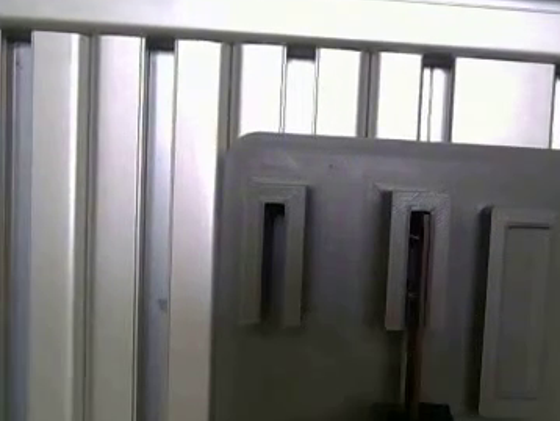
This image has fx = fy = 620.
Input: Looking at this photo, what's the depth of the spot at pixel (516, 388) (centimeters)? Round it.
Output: About 16cm
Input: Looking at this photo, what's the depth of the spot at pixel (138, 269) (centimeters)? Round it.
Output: About 19cm
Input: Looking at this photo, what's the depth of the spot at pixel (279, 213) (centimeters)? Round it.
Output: About 16cm
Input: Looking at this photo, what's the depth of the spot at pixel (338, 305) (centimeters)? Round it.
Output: About 17cm
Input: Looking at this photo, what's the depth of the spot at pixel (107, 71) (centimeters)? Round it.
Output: About 19cm
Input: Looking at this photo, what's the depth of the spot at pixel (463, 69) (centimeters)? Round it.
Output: About 18cm
